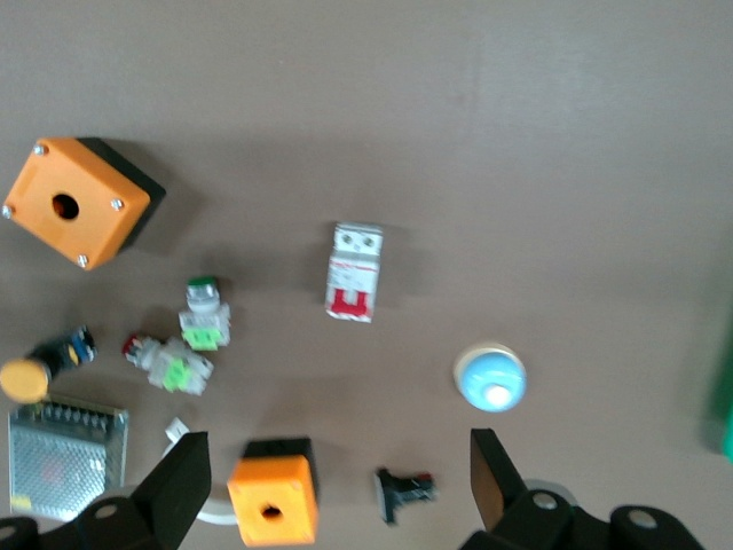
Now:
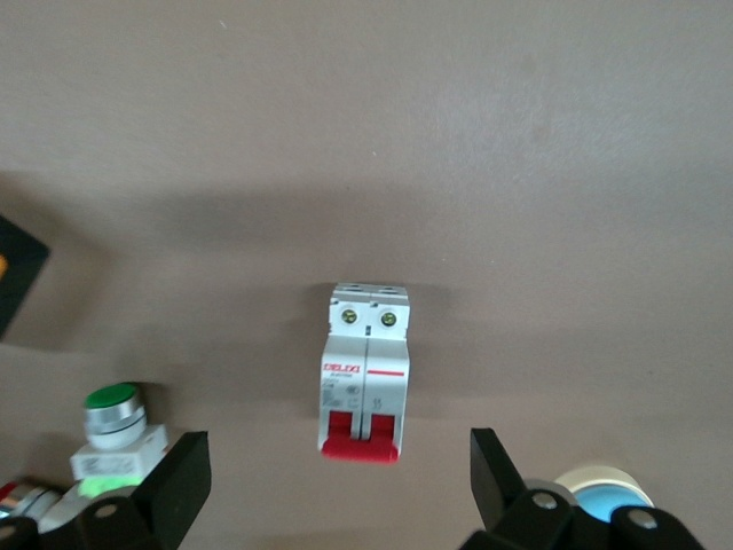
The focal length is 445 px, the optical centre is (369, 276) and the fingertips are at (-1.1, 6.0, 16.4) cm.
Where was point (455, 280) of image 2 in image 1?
[411, 223]
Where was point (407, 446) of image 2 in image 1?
[377, 324]
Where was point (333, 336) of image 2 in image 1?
[337, 249]
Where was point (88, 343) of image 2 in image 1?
[185, 250]
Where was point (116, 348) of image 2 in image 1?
[202, 254]
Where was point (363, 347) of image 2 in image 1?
[354, 256]
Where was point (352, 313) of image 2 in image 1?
[348, 237]
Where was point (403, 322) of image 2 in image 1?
[378, 245]
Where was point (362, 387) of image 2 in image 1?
[352, 276]
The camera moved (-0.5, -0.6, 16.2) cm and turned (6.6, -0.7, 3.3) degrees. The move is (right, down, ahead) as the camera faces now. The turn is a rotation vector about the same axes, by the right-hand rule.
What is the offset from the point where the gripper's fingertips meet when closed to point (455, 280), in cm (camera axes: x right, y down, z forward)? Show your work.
Same point in image 1: (411, 223)
Lens distortion: small
With the camera's turn undone = (411, 223) rotated by (-6.6, 0.7, -3.3) degrees = (415, 272)
Parallax in x = 415 - 455 = -40 px
Pixels from centre = 415 - 369 = 46 px
Depth = (focal length · move right - pixels from centre · move ahead) / parallax = (445 · (-0.5) - 46 · 16.2) / (-40) = (-222.5 - 745.2) / (-40) = -967.7 / (-40) = 24.2 cm
Right of the camera = (x - centre x) · depth / focal length = (455 - 369) · 24.2 / 445 = 4.7 cm
Down from the camera = (y - centre y) · depth / focal length = (280 - 276) · 24.2 / 445 = 0.2 cm
From the fingertips = (right, down, depth) - fingertips = (4.7, 0.2, 24.2) - (-1.1, 6.0, 16.4) = (5.8, -5.8, 7.8) cm
Would closing now pinch that exact spot? no
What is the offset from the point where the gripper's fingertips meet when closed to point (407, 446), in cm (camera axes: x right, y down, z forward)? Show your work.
Same point in image 1: (377, 324)
Lens distortion: small
With the camera's turn undone = (377, 324) rotated by (-6.6, 0.7, -3.3) degrees = (387, 376)
Parallax in y = 376 - 446 = -70 px
Pixels from centre = 376 - 276 = 100 px
Depth = (focal length · move down - pixels from centre · move ahead) / parallax = (445 · (-0.6) - 100 · 16.2) / (-70) = (-267 - 1620) / (-70) = -1887 / (-70) = 27.0 cm
Right of the camera = (x - centre x) · depth / focal length = (407 - 369) · 27.0 / 445 = 2.3 cm
Down from the camera = (y - centre y) · depth / focal length = (446 - 276) · 27.0 / 445 = 10.3 cm
From the fingertips = (right, down, depth) - fingertips = (2.3, 10.3, 27.0) - (-1.1, 6.0, 16.4) = (3.4, 4.3, 10.6) cm
Would closing now pinch that exact spot? no
